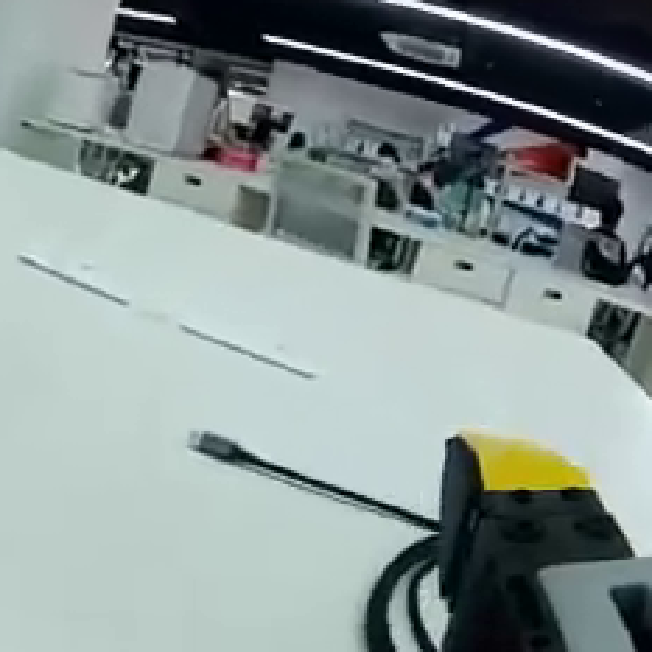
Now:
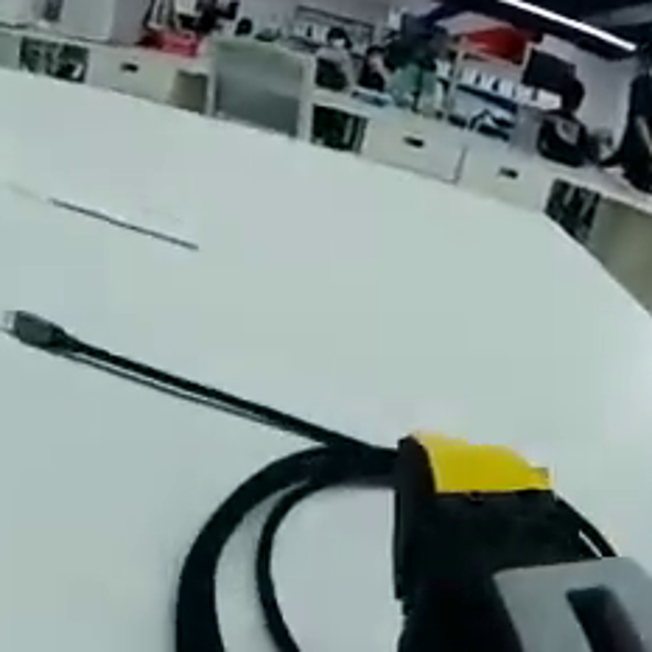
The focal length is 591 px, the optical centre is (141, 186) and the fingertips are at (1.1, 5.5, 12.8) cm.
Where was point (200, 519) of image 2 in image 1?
[364, 600]
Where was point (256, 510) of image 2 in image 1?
[399, 586]
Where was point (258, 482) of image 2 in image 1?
[396, 564]
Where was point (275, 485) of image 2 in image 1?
[407, 565]
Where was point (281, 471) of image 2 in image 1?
[410, 555]
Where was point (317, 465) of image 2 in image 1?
[438, 550]
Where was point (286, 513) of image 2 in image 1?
[418, 584]
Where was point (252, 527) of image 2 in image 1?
[401, 599]
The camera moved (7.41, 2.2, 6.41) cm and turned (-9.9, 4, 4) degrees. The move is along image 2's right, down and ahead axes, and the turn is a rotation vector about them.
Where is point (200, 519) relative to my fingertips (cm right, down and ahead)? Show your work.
Same point in image 1: (364, 600)
Lens distortion: too large to triangulate
Depth ≈ 16.4 cm
Right of the camera ≈ 1.8 cm
Down from the camera ≈ 10.5 cm
From the fingertips = (right, down, depth) - fingertips = (1.8, 10.5, 16.4) - (1.1, 5.5, 12.8) = (0.7, 5.0, 3.6) cm
Would the fingertips close on that exact spot? no
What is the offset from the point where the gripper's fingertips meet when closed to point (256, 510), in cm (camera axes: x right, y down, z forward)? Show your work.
Same point in image 1: (399, 586)
Lens distortion: too large to triangulate
Depth ≈ 17.0 cm
Right of the camera ≈ 3.7 cm
Down from the camera ≈ 10.6 cm
From the fingertips = (right, down, depth) - fingertips = (3.7, 10.6, 17.0) - (1.1, 5.5, 12.8) = (2.6, 5.1, 4.2) cm
Would the fingertips close on that exact spot? no
